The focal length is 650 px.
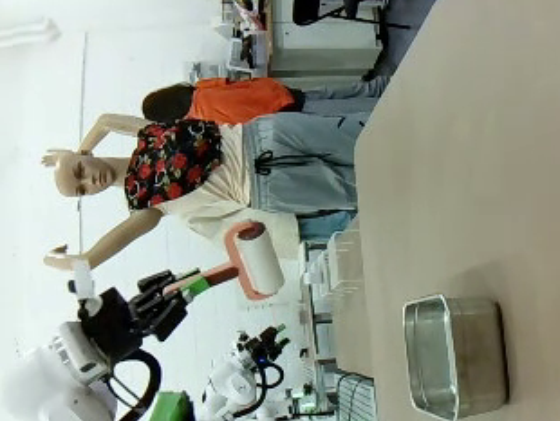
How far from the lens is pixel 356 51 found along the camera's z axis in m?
4.928

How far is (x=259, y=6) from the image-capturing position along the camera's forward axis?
443.7 cm

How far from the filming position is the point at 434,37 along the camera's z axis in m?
0.750

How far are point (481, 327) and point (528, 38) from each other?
10.51 inches

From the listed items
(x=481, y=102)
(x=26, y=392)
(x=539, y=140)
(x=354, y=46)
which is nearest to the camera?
(x=539, y=140)

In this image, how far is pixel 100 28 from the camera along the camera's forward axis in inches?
198.04

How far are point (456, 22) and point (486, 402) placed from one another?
400 mm

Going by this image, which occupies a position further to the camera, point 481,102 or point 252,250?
point 252,250

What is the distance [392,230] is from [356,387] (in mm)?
1704

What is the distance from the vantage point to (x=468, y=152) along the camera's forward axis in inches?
26.04

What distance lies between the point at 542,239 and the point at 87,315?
23.13 inches

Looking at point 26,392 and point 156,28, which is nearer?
point 26,392

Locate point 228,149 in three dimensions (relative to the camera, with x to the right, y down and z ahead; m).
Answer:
(-0.166, -0.194, 2.081)

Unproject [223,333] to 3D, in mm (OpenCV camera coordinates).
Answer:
(-422, 876, 4667)

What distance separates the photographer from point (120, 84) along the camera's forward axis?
5.033m

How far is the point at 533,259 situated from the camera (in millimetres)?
520

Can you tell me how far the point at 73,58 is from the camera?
502.0 centimetres

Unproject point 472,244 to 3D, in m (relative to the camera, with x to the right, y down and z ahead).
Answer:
(0.201, 0.036, 0.665)

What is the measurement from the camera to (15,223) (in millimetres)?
4754

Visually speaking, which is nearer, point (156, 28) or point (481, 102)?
point (481, 102)

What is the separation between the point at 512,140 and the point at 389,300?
538mm

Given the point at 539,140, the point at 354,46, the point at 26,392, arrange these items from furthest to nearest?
1. the point at 354,46
2. the point at 26,392
3. the point at 539,140

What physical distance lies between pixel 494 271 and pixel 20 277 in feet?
15.303
